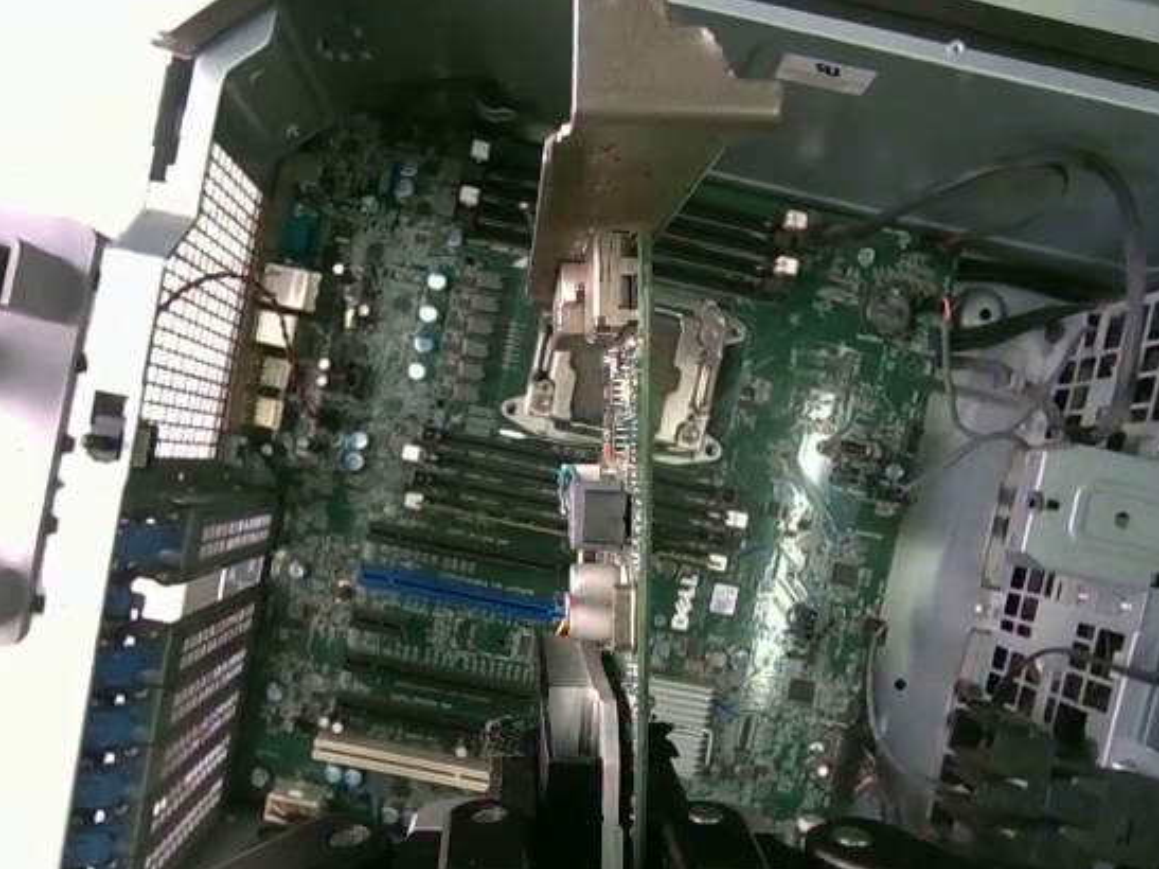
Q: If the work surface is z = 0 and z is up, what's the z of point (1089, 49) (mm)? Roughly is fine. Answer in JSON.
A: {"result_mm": 154}
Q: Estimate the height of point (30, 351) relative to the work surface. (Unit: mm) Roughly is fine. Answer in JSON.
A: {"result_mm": 0}
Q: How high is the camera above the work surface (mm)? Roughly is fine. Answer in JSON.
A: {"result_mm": 398}
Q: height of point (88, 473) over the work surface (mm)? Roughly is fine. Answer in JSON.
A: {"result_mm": 164}
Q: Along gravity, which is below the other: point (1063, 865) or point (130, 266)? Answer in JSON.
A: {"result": "point (1063, 865)"}
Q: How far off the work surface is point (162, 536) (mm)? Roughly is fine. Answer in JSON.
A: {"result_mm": 126}
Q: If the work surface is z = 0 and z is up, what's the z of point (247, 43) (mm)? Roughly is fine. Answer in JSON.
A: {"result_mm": 148}
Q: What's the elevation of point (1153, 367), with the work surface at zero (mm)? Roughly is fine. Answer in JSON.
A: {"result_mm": 55}
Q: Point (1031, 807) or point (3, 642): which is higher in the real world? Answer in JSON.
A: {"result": "point (1031, 807)"}
